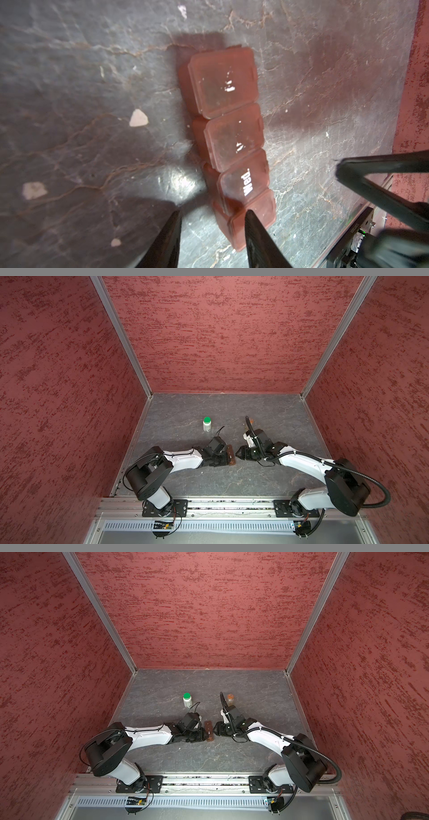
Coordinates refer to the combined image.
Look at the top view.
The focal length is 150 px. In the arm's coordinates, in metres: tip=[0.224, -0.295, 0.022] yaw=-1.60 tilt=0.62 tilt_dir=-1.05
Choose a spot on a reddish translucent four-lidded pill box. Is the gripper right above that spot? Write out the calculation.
Reddish translucent four-lidded pill box: at (231, 130)
Going straight down, the gripper lands at: (200, 207)
Error right in the image ≈ 0.007 m
Error up in the image ≈ 0.053 m
Image right, in the arm's axes = (cos(yaw), sin(yaw)) = (cos(-1.60), sin(-1.60)) = (-0.029, -1.000)
Image up, in the arm's axes = (-sin(yaw), cos(yaw)) = (1.000, -0.029)
Move = error right * image right + error up * image up = 0.007 * (-0.029, -1.000) + 0.053 * (1.000, -0.029) = (0.053, -0.009) m
Target = tip + move = (0.224, -0.295) + (0.053, -0.009) = (0.277, -0.304) m
Length of the move = sqrt(0.053^2 + (-0.009)^2) = 0.054 m
Lined up (within 0.02 m)? 0.054 >= 0.02, so no
